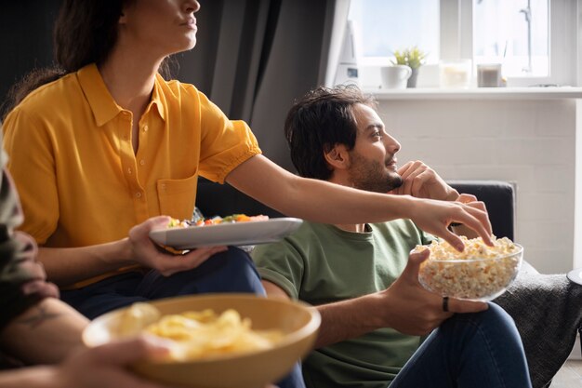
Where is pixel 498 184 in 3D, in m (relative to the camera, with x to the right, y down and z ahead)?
(0.68, -0.03, 2.70)

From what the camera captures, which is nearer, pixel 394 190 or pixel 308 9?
pixel 394 190

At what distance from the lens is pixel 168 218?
1.43m

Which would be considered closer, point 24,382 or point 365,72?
point 24,382

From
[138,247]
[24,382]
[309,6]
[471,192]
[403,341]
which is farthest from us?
[309,6]

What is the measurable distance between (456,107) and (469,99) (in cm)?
6

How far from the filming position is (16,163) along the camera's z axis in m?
1.61

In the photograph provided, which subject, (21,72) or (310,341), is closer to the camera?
(310,341)

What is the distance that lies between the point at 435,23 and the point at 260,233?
2413mm

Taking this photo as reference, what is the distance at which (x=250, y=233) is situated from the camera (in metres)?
1.35

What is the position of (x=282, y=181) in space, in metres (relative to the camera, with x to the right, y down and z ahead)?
(-0.02, -0.03, 1.85)

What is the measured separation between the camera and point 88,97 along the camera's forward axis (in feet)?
5.76

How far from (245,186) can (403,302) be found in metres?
0.47

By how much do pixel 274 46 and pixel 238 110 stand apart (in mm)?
289

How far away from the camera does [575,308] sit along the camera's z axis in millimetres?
2281

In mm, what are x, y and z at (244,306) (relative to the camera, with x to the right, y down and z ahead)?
(-54, 131, 957)

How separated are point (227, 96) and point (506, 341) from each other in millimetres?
1883

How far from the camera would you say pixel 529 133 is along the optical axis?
329cm

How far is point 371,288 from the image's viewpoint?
6.68 feet

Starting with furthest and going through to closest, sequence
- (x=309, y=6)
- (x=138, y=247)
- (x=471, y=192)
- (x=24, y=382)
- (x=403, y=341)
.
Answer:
(x=309, y=6)
(x=471, y=192)
(x=403, y=341)
(x=138, y=247)
(x=24, y=382)

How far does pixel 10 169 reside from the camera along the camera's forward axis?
1600 mm

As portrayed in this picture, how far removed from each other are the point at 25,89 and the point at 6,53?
1513 mm

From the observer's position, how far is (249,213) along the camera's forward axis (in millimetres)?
2877
